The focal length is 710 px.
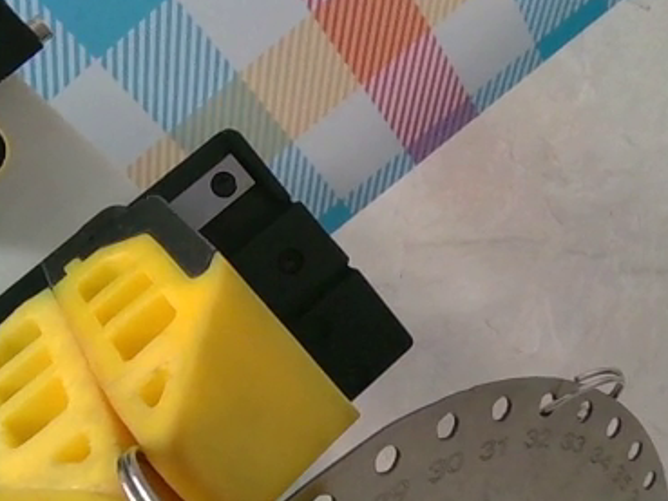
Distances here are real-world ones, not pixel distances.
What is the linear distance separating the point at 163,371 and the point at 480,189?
0.567 m

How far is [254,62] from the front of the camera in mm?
679

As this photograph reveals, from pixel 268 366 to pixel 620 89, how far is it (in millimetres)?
596

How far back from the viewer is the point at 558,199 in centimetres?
56.8

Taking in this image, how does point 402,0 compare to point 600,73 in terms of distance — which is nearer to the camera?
point 600,73

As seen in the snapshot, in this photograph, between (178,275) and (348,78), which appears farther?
(348,78)

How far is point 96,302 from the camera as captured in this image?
0.114 m

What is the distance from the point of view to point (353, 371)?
6.47 inches

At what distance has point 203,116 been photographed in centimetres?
68.8

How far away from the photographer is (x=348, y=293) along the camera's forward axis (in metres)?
0.166

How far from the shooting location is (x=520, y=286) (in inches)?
20.90

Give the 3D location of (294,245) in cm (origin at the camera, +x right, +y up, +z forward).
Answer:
(-0.9, 0.1, 16.6)

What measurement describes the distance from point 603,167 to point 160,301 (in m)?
0.523

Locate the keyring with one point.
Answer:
[527,456]

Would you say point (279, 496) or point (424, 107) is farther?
point (424, 107)

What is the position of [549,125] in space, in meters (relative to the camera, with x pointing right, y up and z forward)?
(0.192, 0.110, 0.637)

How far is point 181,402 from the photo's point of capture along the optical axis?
8.5 centimetres

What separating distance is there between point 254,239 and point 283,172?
58.1 cm
